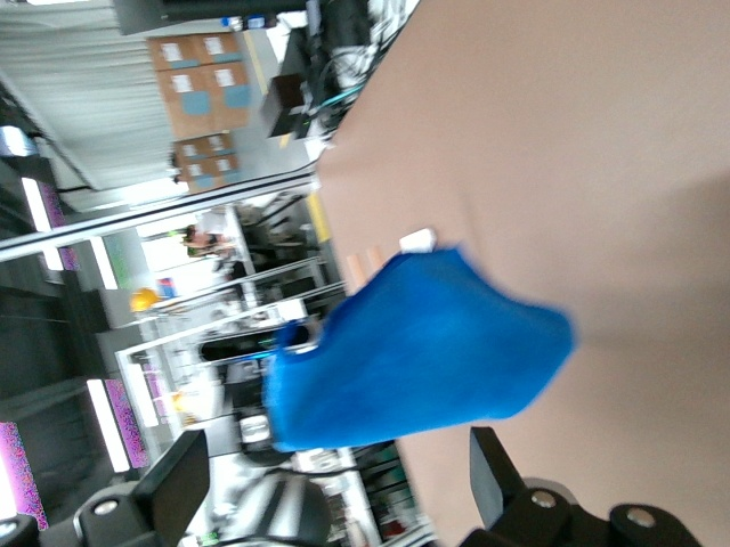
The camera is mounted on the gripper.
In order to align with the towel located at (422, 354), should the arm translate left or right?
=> right
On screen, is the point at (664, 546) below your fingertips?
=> yes
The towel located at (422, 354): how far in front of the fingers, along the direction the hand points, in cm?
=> about 7.9 centimetres
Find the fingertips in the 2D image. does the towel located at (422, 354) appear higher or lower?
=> higher
